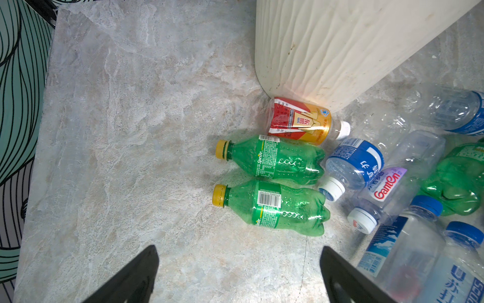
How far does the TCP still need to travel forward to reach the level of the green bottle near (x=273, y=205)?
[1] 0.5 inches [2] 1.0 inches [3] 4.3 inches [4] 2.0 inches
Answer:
[3]
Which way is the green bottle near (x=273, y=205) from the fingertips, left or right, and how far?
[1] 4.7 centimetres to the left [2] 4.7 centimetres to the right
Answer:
[2]
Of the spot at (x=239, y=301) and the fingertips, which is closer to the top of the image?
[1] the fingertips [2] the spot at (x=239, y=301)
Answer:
[1]
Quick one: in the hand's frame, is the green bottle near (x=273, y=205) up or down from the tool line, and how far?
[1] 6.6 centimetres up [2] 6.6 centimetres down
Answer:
[2]
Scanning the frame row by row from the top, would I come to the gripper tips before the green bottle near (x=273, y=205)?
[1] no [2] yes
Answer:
[1]
